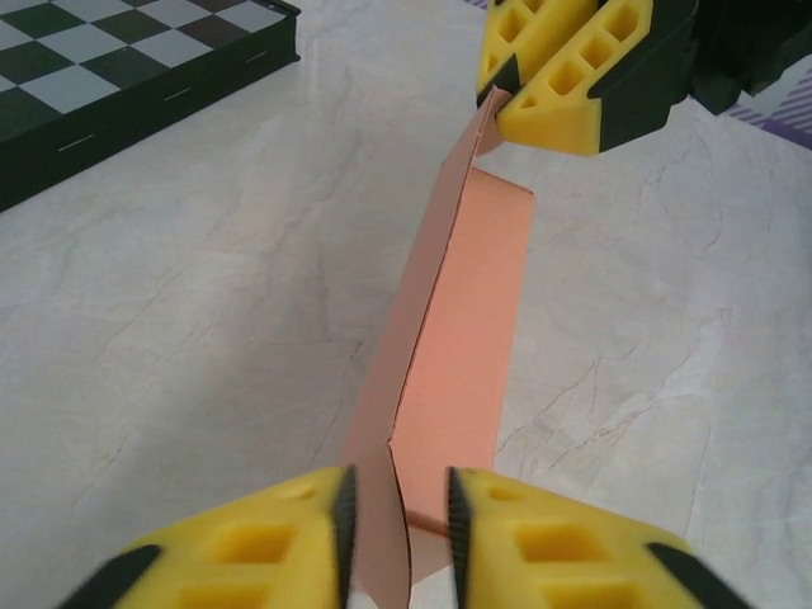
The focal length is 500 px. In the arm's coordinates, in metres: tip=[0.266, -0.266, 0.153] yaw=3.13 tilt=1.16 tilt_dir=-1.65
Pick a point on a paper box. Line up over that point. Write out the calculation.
Paper box: pixel (429, 402)
Going straight down, the gripper lands at: (381, 542)
Error right in the image ≈ 0.013 m
Error up in the image ≈ 0.037 m
Image right, in the arm's axes = (cos(yaw), sin(yaw)) = (cos(3.13), sin(3.13)) = (-1.000, 0.012)
Image up, in the arm's axes = (-sin(yaw), cos(yaw)) = (-0.012, -1.000)
Move = error right · image right + error up · image up = 0.013 · (-1.000, 0.012) + 0.037 · (-0.012, -1.000) = (-0.013, -0.037) m
Target = tip + move = (0.266, -0.266) + (-0.013, -0.037) = (0.253, -0.303) m
Length of the move = √((-0.013)² + (-0.037)²) = 0.039 m
Lined up to begin with (within 0.02 m)? 0.039 ≥ 0.02, so no
